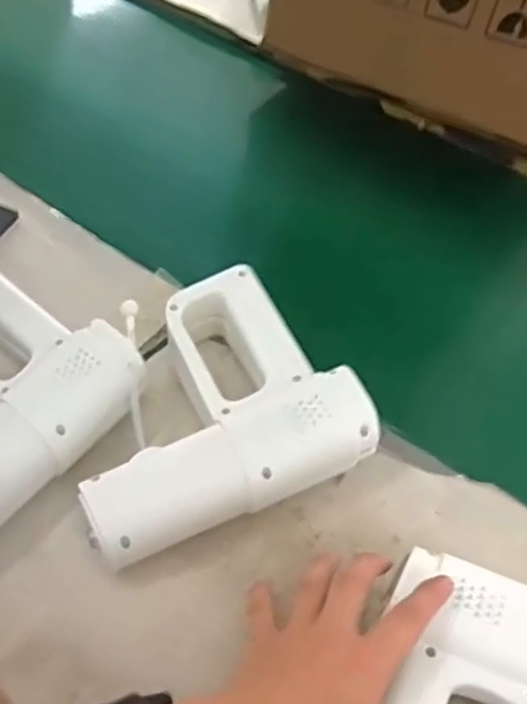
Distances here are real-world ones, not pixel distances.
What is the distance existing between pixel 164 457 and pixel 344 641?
0.17m

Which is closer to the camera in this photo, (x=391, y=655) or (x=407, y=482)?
(x=391, y=655)

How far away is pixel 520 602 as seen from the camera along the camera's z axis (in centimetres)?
42.3

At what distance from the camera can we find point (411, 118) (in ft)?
2.94

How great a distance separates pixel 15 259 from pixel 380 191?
1.472 ft

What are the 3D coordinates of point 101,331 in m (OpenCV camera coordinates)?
(-0.125, -0.014, 0.526)

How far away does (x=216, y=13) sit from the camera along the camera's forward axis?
108.6cm

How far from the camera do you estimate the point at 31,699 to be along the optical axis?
1.276ft

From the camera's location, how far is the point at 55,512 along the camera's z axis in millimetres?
478

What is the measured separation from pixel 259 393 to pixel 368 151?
0.47 meters

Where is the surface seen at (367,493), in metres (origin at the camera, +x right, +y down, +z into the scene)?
(0.076, 0.108, 0.520)

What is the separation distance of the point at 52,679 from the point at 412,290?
2.173 ft

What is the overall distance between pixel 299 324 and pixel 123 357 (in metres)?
0.43

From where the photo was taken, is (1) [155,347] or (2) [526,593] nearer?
(2) [526,593]

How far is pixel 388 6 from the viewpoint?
802 mm

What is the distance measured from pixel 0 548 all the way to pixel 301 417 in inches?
9.10

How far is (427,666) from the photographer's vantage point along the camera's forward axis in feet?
1.32

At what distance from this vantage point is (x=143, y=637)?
42.3 centimetres

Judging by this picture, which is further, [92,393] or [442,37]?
[442,37]

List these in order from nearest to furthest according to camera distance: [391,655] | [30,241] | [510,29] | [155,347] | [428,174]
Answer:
[391,655] → [155,347] → [30,241] → [510,29] → [428,174]

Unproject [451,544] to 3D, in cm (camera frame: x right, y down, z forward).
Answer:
(13.2, 14.0, 50.0)

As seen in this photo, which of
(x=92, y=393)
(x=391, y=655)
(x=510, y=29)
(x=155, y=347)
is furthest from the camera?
(x=510, y=29)

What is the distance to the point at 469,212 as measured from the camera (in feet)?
2.94
